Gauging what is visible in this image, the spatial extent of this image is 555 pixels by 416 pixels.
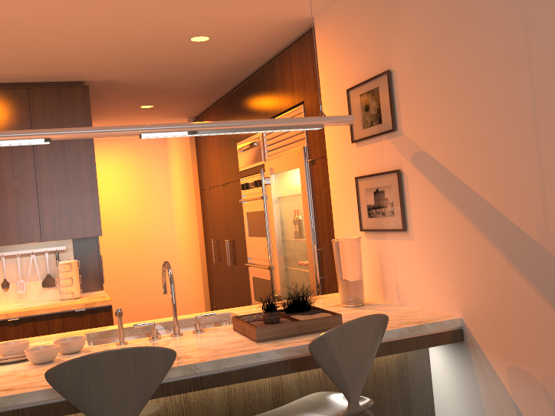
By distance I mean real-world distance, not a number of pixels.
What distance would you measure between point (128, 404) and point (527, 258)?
149 cm

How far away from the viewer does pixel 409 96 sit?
10.2 feet

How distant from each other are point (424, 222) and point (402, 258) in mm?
301

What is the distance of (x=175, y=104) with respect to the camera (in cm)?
682

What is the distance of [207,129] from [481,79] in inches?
48.7

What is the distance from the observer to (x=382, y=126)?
133 inches

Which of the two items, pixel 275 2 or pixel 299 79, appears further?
pixel 299 79

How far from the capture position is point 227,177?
658cm

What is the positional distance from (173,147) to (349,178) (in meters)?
5.31

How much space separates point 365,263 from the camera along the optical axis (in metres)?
3.74

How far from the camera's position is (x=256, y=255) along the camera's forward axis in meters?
5.84

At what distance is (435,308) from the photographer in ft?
10.1

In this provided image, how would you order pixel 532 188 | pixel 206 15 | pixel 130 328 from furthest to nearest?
pixel 206 15
pixel 130 328
pixel 532 188

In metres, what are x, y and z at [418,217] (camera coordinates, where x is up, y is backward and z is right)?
(-0.05, -3.15, 0.66)

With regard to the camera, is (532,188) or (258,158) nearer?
(532,188)

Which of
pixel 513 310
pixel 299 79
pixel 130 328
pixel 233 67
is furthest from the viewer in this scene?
pixel 233 67

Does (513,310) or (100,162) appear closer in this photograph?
(513,310)

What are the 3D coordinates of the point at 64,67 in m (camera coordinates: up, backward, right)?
(0.99, -4.85, -1.51)

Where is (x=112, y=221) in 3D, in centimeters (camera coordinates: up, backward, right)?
(-17, -909, -219)

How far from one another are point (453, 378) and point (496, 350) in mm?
383

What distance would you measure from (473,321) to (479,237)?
1.19 feet

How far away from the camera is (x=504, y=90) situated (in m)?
2.47

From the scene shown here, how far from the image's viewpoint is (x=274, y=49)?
4.85 metres
